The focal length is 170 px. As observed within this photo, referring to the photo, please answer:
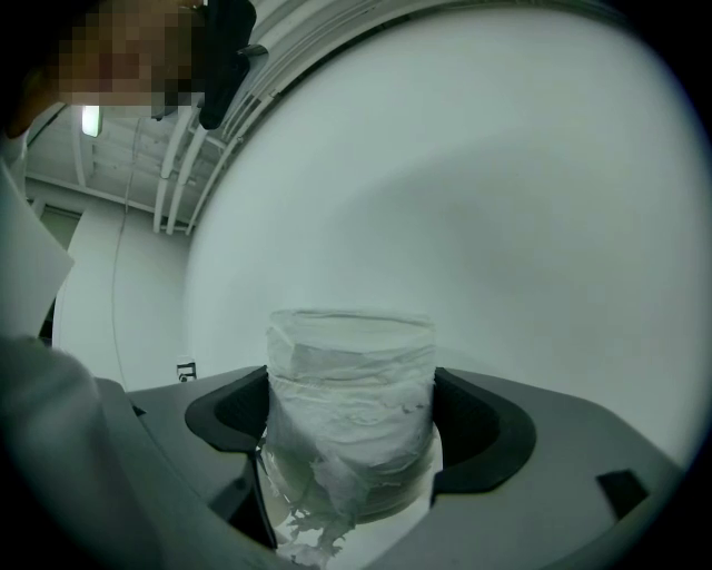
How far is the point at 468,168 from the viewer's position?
0.450 ft

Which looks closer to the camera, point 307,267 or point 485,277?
point 485,277

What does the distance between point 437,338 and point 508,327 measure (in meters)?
0.063

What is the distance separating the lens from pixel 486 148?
4.95 inches

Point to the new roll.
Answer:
(349, 413)

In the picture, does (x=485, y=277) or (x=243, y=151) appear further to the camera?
(x=243, y=151)

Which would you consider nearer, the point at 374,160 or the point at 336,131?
the point at 374,160

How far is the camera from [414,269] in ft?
0.527

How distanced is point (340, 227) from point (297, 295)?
0.119 m

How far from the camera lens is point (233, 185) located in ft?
2.212

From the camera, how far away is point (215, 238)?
643mm

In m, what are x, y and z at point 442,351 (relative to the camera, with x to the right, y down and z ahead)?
(0.077, 0.060, 0.136)

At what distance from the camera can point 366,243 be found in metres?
0.195

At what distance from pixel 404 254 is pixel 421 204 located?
58mm

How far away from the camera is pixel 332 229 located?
228mm

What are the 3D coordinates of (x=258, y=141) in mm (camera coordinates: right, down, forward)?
(-488, -715, 620)

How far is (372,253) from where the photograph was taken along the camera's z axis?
0.189m

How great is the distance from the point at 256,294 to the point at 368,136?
14.12 inches
